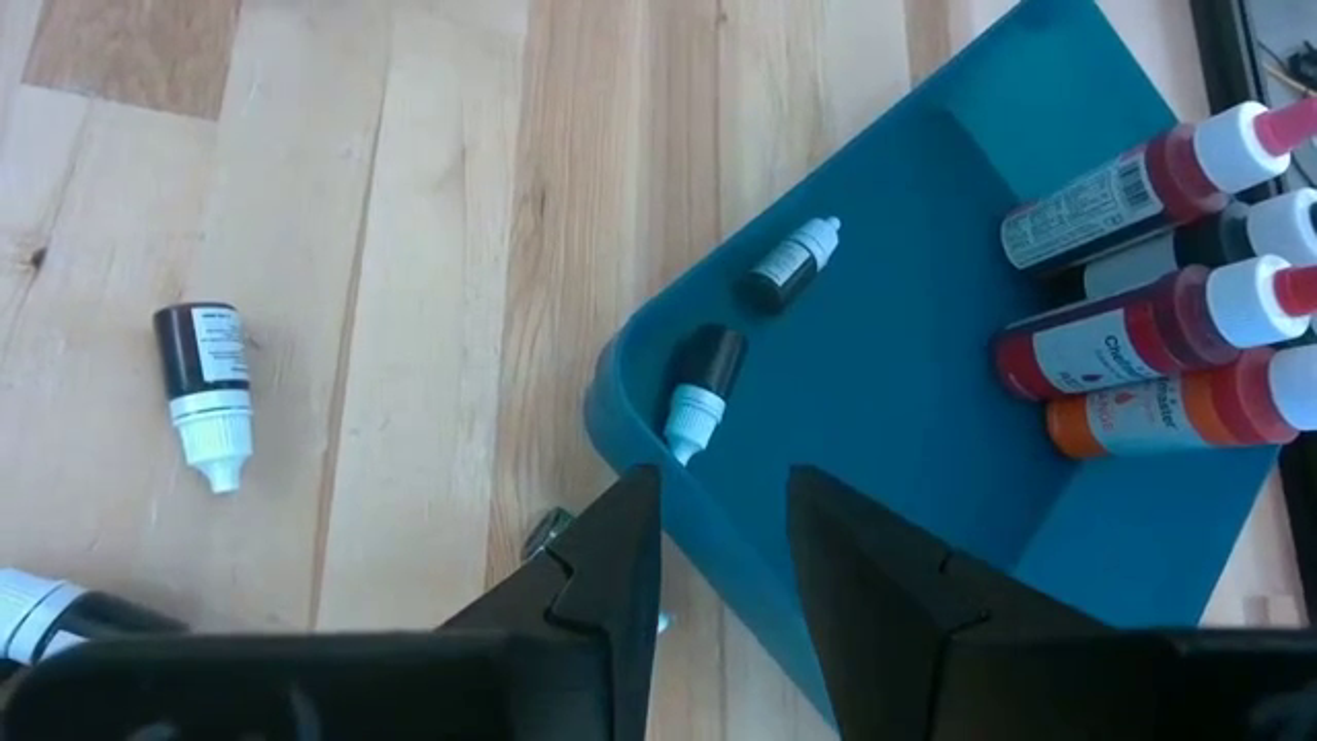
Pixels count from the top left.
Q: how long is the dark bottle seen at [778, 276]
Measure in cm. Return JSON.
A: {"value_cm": 4.6}
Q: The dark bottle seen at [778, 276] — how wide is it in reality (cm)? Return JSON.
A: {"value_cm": 1.7}
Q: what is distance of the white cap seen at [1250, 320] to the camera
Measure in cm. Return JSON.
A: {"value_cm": 20.4}
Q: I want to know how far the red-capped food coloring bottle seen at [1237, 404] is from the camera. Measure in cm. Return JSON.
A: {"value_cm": 22.1}
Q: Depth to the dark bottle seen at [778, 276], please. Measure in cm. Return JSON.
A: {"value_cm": 23.0}
